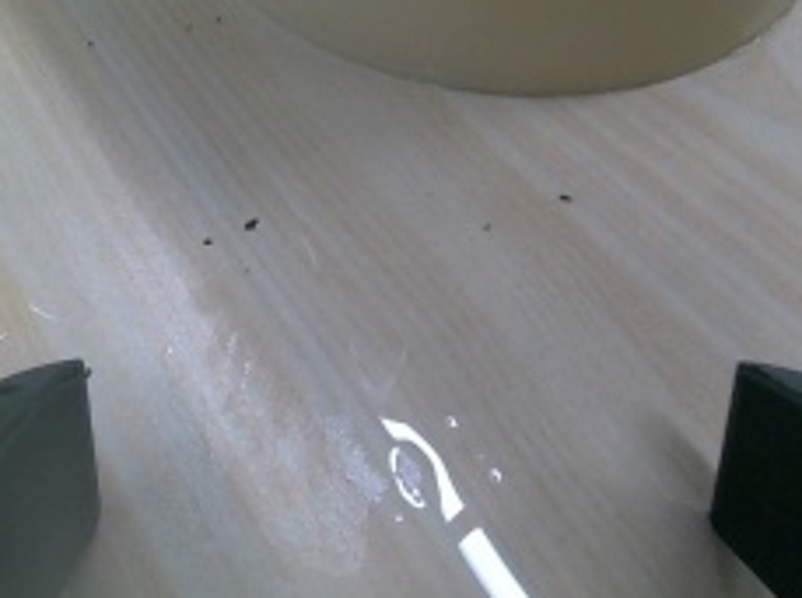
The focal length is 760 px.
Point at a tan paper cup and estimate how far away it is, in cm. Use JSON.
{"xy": [492, 15], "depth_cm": 12.4}
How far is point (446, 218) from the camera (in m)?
0.12
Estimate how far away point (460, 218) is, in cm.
12.5
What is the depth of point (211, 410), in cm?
10.9
